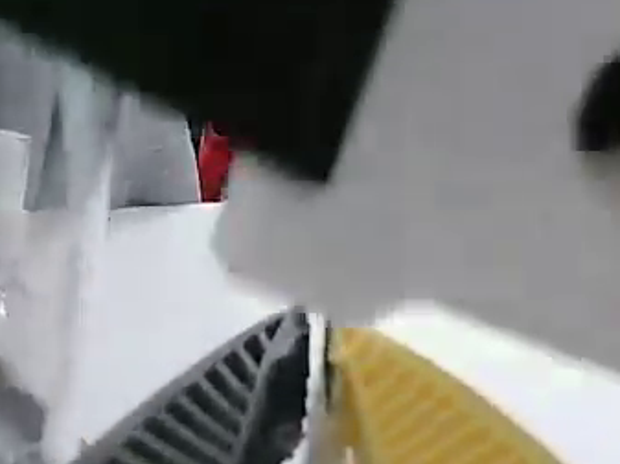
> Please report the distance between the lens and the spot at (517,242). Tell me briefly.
The depth of the spot at (517,242) is 6.1 centimeters.
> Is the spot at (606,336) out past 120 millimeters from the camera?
no
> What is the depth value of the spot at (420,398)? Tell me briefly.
The spot at (420,398) sits 11.1 centimeters from the camera.
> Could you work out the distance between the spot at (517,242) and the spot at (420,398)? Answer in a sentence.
The segment joining the spot at (517,242) and the spot at (420,398) has a length of 5.5 centimeters.
